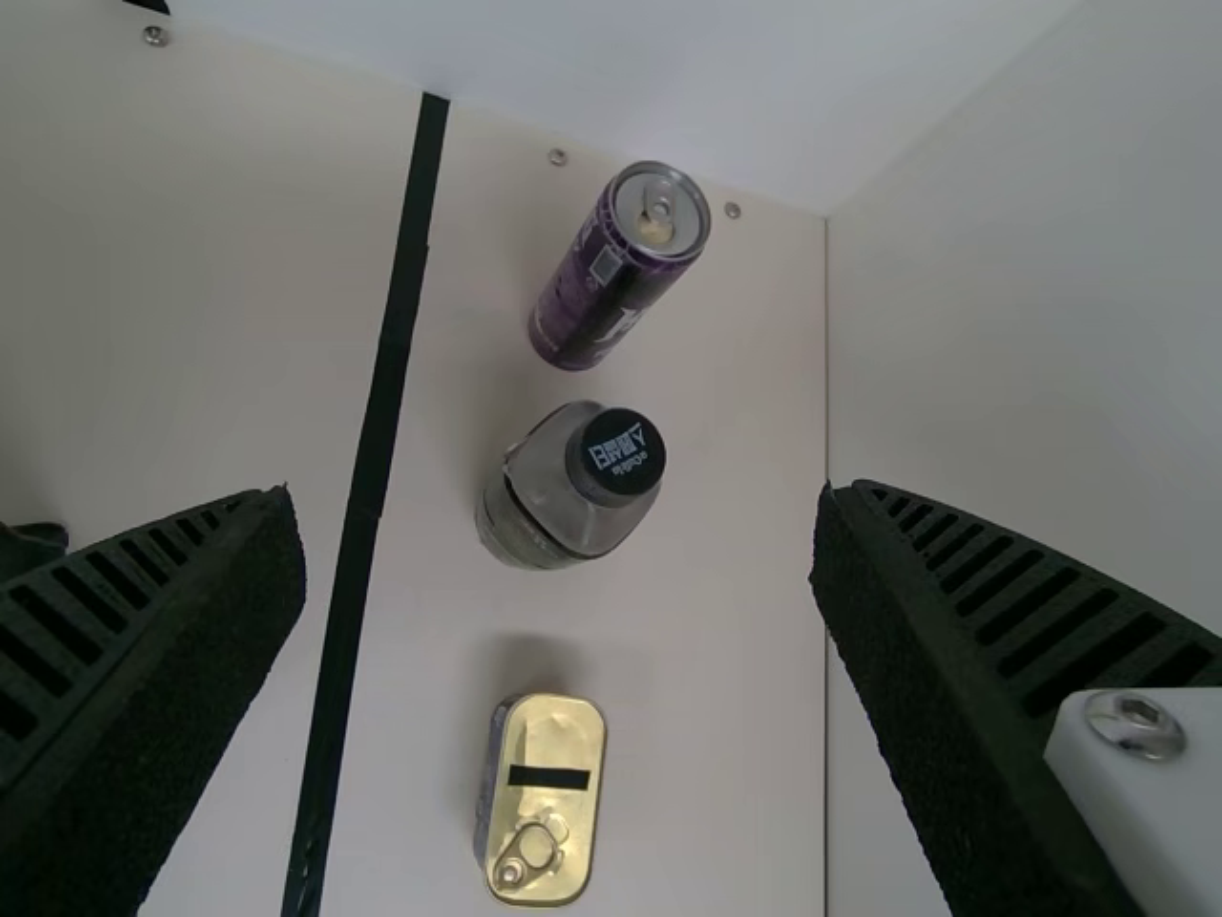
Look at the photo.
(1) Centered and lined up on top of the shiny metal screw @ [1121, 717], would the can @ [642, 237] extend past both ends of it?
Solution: Yes.
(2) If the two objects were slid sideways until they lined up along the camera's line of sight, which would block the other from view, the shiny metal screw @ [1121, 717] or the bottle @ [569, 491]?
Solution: The shiny metal screw.
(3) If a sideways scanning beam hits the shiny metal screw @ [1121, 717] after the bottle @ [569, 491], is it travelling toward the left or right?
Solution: Right.
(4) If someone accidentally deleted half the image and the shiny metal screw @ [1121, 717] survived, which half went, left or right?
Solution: Left.
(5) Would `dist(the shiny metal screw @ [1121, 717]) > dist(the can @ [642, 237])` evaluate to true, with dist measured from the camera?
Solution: No.
